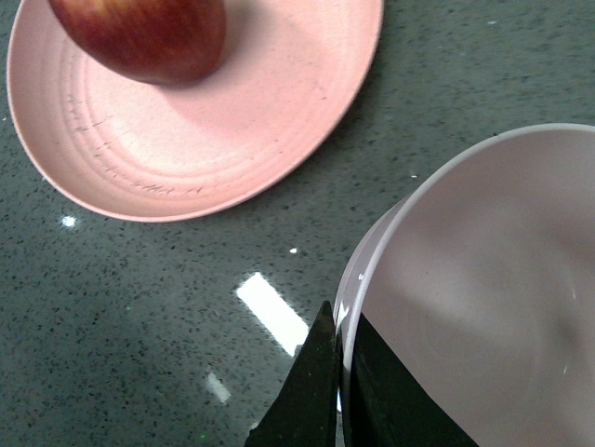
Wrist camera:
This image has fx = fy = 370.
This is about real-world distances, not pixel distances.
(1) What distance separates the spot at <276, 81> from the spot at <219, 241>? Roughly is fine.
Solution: Around 10cm, point to point.
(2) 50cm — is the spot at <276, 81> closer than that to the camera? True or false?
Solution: true
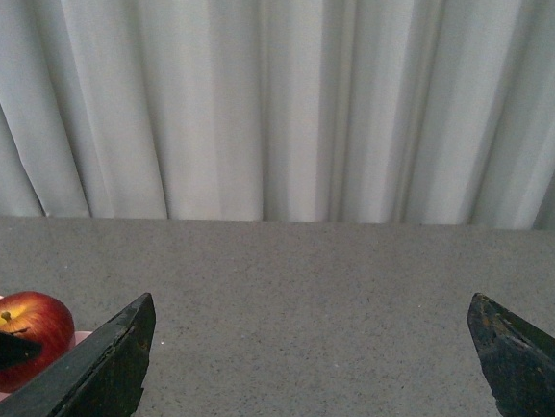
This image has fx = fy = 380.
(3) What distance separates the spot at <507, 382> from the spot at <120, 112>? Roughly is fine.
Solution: Around 61cm, point to point.
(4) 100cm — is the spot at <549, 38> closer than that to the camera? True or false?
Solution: true
